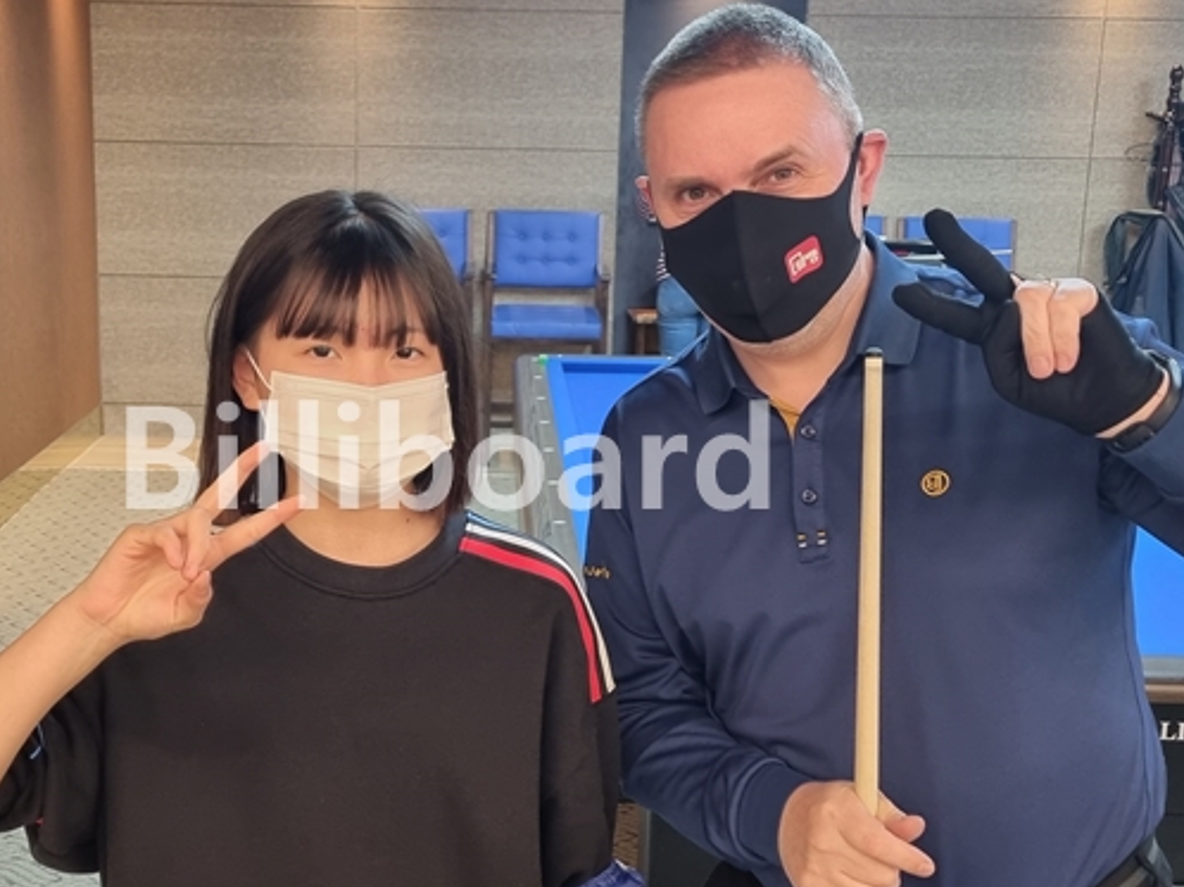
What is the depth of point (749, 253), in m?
1.170
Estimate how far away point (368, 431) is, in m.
1.183
